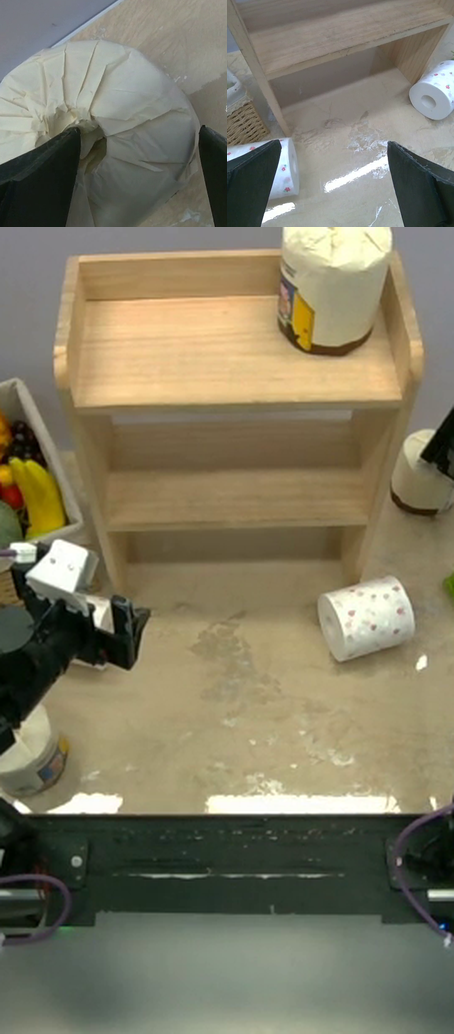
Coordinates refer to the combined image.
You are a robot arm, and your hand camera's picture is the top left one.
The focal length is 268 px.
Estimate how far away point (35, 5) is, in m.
0.218
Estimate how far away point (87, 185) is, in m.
0.128
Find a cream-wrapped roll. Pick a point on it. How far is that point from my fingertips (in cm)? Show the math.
Where the fingertips would meet: at (139, 133), depth ≈ 14.9 cm
Cream-wrapped roll: at (97, 91), depth ≈ 12.8 cm
Ahead = object depth − fingertip depth = 12.8 − 14.9 = -2.1 cm
Right of the fingertips ≈ -2.0 cm
Down from the fingertips ≈ -2.2 cm
Total distance = √(ahead² + right² + down²) = √((-2.1)² + (-2.0)² + (-2.2)²) = 3.6 cm
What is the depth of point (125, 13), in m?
0.250
